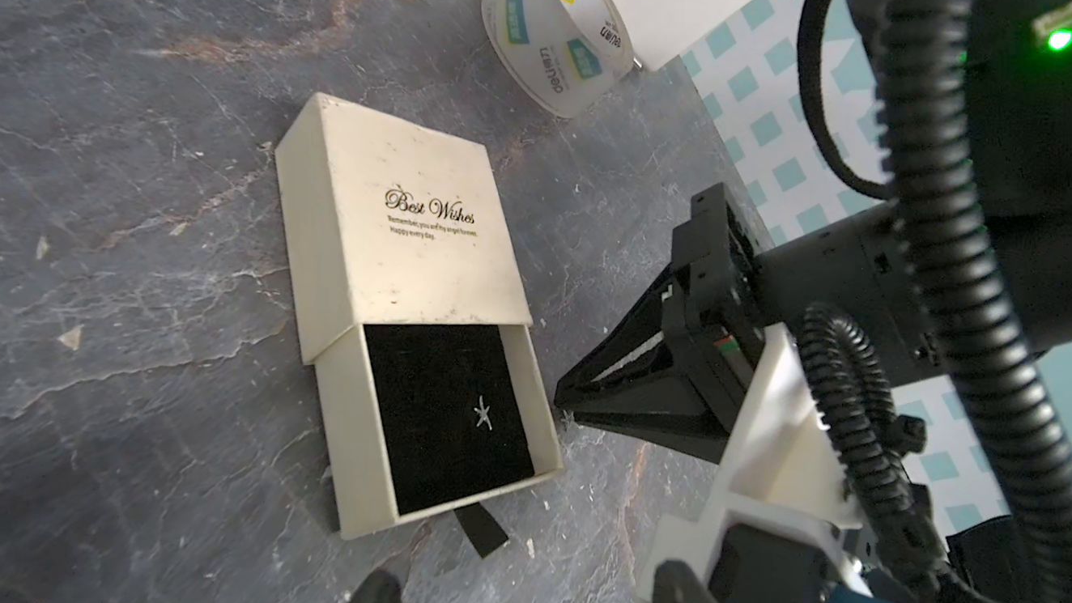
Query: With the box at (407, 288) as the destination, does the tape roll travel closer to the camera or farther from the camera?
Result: closer
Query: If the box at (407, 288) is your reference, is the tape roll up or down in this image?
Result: up
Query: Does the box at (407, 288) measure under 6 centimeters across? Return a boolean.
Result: False
